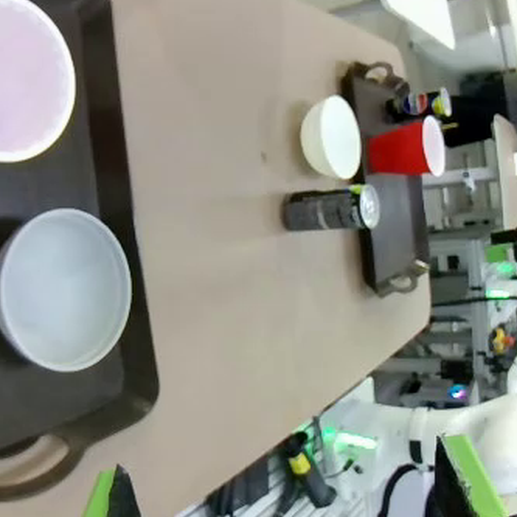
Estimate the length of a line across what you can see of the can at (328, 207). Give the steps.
True span ≈ 11.6 cm
Opposite edges: (283, 209), (377, 206)
Span in the image = √((377 − 283)² + (209 − 206)²) = 94 px
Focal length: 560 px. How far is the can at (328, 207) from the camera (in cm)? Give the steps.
Distance = focal length × true span ÷ span in the image = 560 × 11.6 ÷ 94 = 69.1 cm
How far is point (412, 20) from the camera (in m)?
1.332
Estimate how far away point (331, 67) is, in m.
0.853
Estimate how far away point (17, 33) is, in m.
0.301
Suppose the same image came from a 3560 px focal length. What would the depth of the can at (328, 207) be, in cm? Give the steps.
Distance = focal length × true span ÷ span in the image = 3560 × 11.6 ÷ 94 = 439.3 cm
